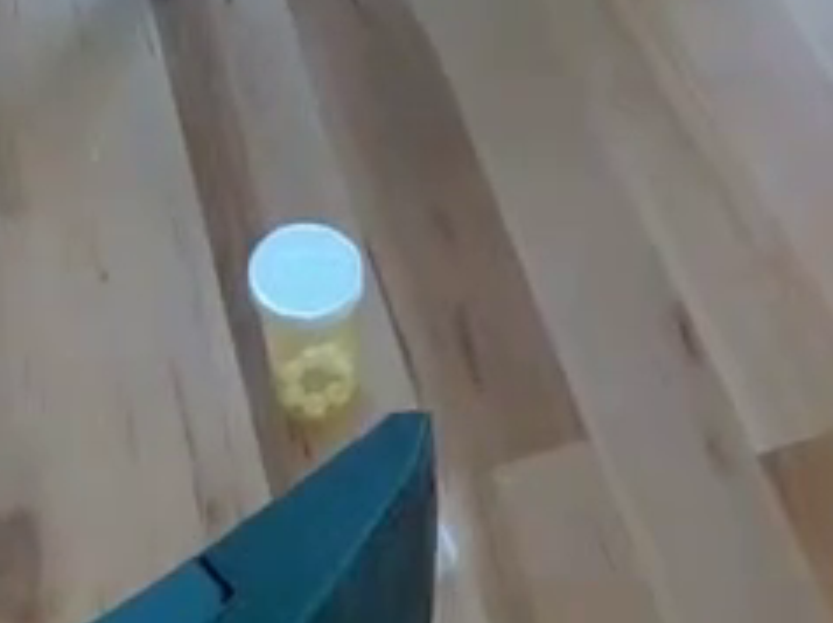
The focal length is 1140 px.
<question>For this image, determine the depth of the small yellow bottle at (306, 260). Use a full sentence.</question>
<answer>The range from the camera to the small yellow bottle at (306, 260) is 26.7 cm.</answer>
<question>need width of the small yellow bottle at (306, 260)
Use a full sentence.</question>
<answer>The small yellow bottle at (306, 260) measures 2.2 cm across.</answer>
